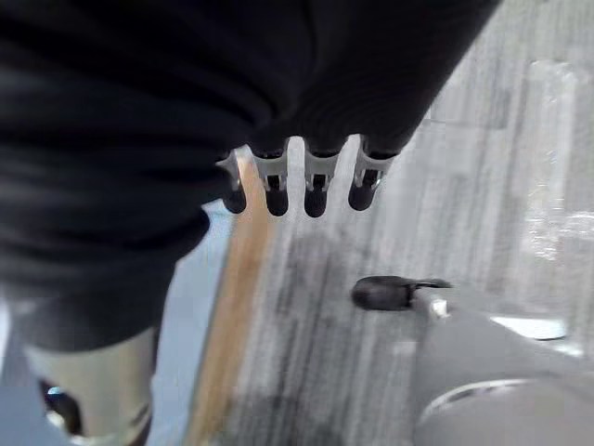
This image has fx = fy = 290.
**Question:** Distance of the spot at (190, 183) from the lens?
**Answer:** Around 71 mm.

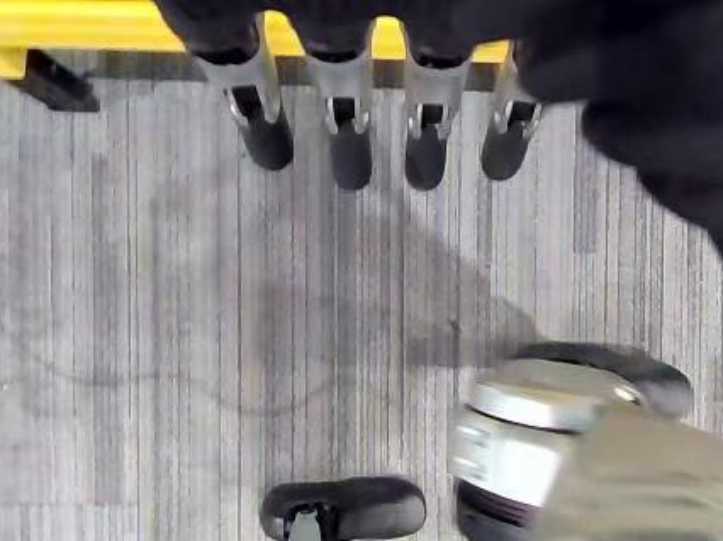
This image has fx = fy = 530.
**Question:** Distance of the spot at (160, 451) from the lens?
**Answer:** Around 617 mm.

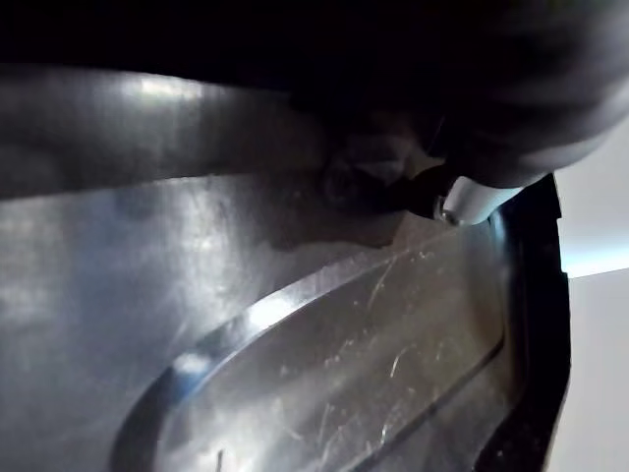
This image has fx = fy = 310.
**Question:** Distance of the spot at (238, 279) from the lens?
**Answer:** Around 75 mm.

